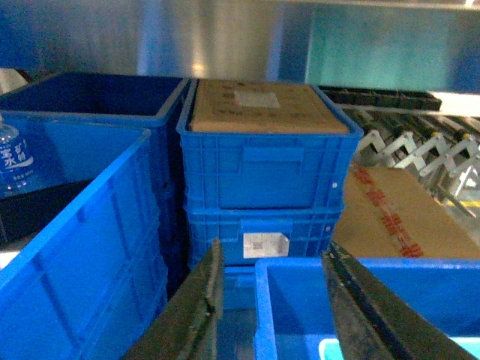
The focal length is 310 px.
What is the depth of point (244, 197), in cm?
56.7
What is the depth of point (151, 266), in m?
0.55
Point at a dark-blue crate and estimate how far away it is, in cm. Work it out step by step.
Pixel: (234, 170)
Edges: (181, 144), (353, 153)
Span in the image = √((353 − 181)² + (153 − 144)²) = 172 px
Real span ≈ 30.1 cm
Depth = focal length × real span / span in the image = 310 × 30.1 / 172 = 54.2 cm
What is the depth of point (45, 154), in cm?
53.3
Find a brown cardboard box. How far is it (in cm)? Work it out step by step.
Pixel: (229, 106)
Edges: (195, 105), (328, 109)
Span in the image = √((328 − 195)² + (109 − 105)²) = 133 px
Real span ≈ 27.8 cm
Depth = focal length × real span / span in the image = 310 × 27.8 / 133 = 64.8 cm
